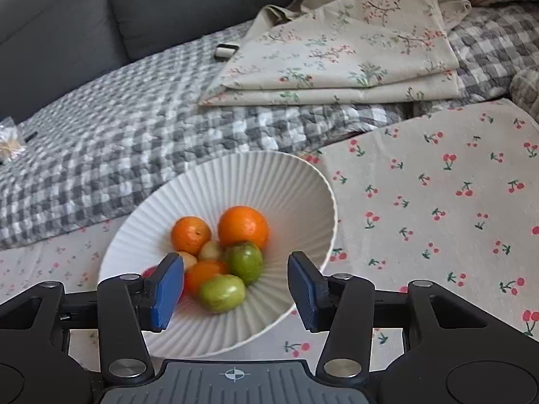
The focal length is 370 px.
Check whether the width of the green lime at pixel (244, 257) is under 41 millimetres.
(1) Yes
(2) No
1
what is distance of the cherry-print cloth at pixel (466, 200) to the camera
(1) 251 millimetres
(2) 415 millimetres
1
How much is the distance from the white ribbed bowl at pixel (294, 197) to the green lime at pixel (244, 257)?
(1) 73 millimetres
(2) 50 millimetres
1
